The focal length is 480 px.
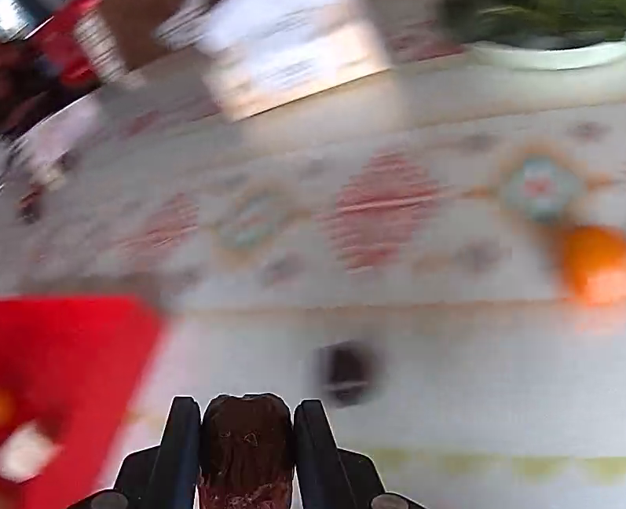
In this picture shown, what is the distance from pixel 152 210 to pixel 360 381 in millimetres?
271

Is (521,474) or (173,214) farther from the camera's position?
(173,214)

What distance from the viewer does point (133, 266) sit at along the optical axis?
354 millimetres

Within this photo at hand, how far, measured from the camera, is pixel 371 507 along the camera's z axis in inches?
3.02

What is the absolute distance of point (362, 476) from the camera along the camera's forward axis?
0.089m

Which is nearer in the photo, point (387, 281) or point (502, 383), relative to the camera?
point (502, 383)

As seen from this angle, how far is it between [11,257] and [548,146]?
0.554 m

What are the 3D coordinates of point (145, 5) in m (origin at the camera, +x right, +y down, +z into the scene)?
(-0.321, -0.519, 0.851)

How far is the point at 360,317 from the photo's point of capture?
9.32 inches

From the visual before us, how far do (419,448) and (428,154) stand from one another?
182mm

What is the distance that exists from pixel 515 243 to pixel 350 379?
0.108m

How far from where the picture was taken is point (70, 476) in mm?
213

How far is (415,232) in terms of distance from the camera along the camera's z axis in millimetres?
258

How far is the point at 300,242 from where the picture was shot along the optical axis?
29.0 cm

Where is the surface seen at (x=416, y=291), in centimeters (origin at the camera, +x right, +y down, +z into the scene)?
(5.1, 1.8, 23.3)

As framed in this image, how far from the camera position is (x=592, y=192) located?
22.3 cm

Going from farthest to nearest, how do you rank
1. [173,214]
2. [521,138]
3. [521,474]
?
[173,214], [521,138], [521,474]

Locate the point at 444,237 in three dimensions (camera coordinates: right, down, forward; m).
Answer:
(0.069, -0.009, 0.246)

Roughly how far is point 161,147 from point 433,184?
31.1 centimetres

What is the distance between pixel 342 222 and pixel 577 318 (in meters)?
0.148

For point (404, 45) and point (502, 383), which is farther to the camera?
point (404, 45)

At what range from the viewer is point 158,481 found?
0.080m

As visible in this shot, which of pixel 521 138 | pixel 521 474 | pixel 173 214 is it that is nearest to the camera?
pixel 521 474
